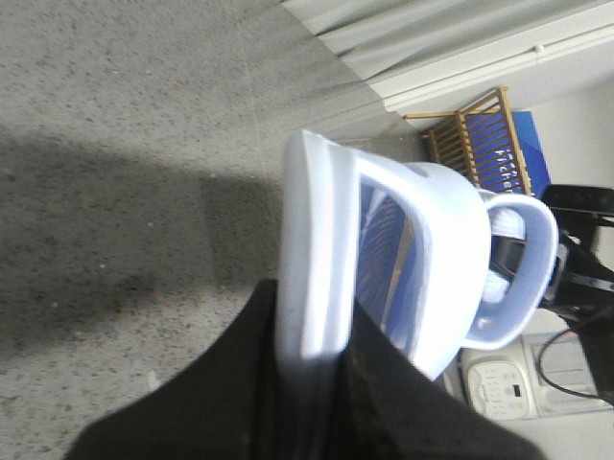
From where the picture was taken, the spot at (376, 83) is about 1.140 m away.
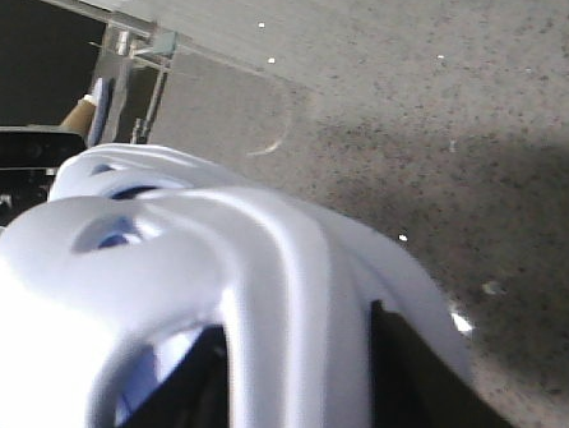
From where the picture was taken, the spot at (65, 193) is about 0.257 m away.
